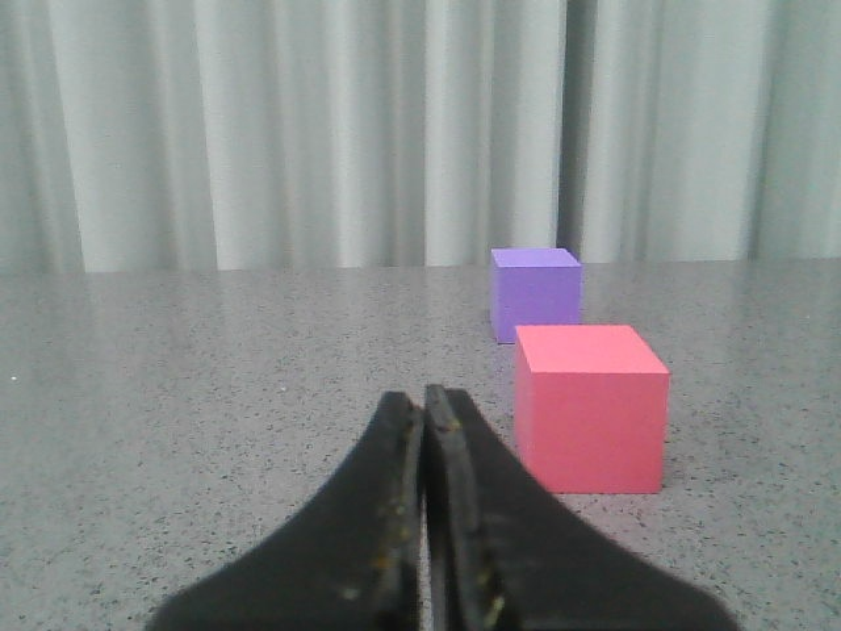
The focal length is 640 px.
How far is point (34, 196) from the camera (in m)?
0.720
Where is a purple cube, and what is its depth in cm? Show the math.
Pixel: (535, 281)
Endpoints: (492, 295), (580, 295)
Size in pixels = 580 - 492 = 88 px
Real size ≈ 6.4 cm
Distance from the camera = focal length · real size / size in pixels = 640 · 6.4 / 88 = 46.5 cm
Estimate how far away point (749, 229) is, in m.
0.734
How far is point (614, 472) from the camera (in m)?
0.296
